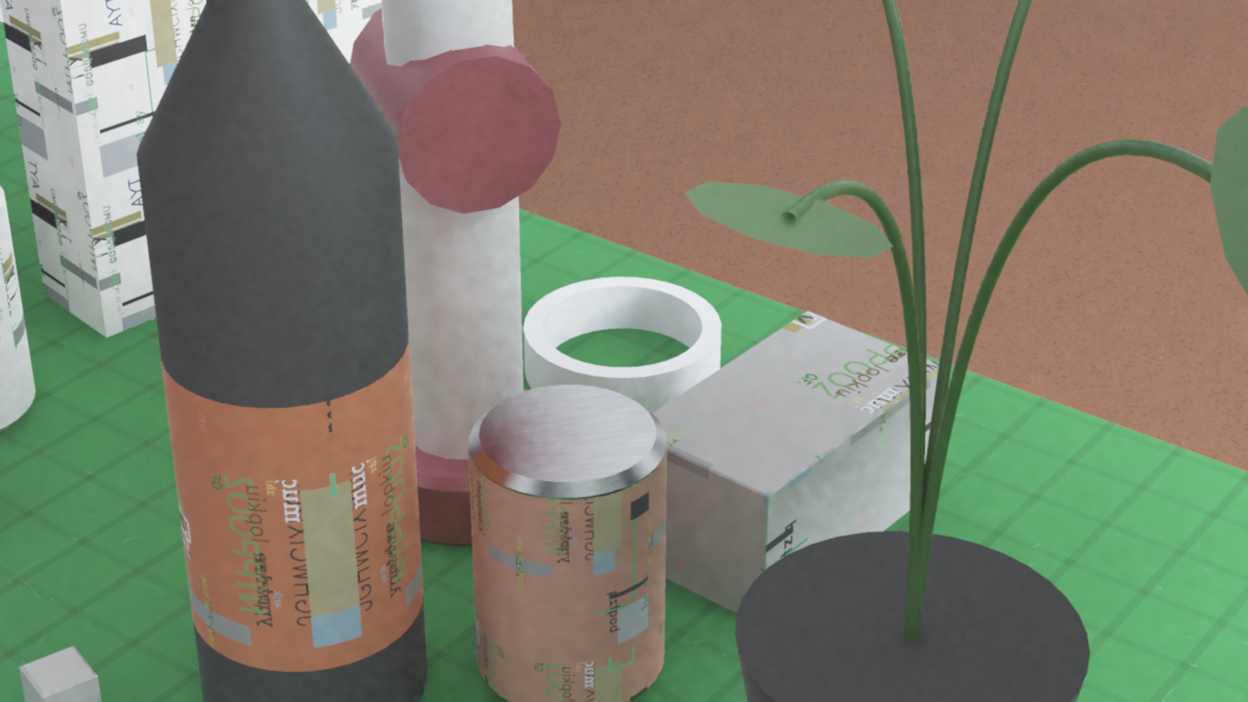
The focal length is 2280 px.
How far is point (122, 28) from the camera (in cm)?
105.3
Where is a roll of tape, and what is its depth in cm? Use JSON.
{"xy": [623, 312], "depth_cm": 112.1}
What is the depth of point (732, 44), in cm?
303.2
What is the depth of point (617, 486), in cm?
82.1
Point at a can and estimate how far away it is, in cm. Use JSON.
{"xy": [569, 545], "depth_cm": 82.8}
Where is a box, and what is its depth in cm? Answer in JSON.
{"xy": [785, 453], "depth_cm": 91.4}
